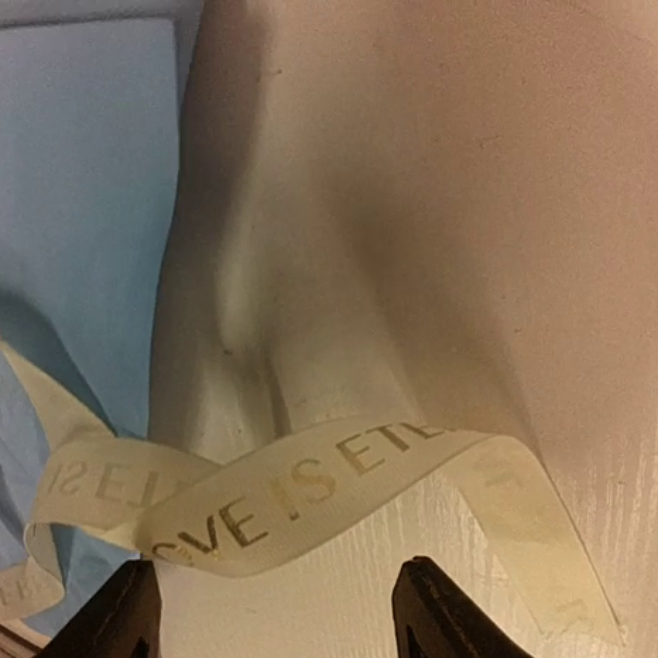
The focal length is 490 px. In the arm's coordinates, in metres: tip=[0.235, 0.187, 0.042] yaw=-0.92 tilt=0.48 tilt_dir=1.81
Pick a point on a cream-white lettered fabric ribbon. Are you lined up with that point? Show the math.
Cream-white lettered fabric ribbon: at (236, 518)
Spot straight below the gripper: (353, 478)
Gap right in the image ≈ -0.009 m
Gap up in the image ≈ 0.018 m (measured in the arm's xy plane; from this camera angle, the point appears below the landing spot)
Image right, in the arm's axes = (cos(yaw), sin(yaw)) = (cos(-0.92), sin(-0.92)) = (0.606, -0.796)
Image up, in the arm's axes = (-sin(yaw), cos(yaw)) = (0.796, 0.606)
Move = gap right * image right + gap up * image up = -0.009 * (0.606, -0.796) + 0.018 * (0.796, 0.606) = (0.009, 0.018) m
Goal = tip + move = (0.235, 0.187) + (0.009, 0.018) = (0.244, 0.205) m
Length of the move = sqrt(0.009^2 + 0.018^2) = 0.02012 m
Lined up (within 0.02 m)? 0.02012 >= 0.02, so no
